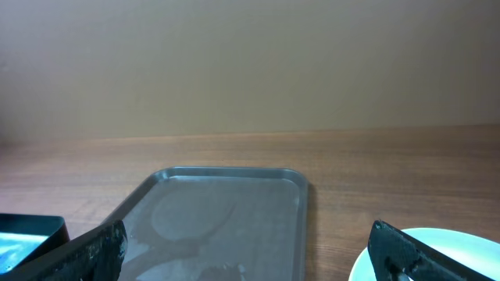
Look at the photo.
[INFO] the white plate at (x=474, y=250) sideways distance from gripper: right 223 millimeters
[INFO] the white plate at (x=474, y=250) axial distance ahead of gripper: 110 millimeters
[INFO] gripper lateral delta to the tray at (x=214, y=218): left 51 millimeters
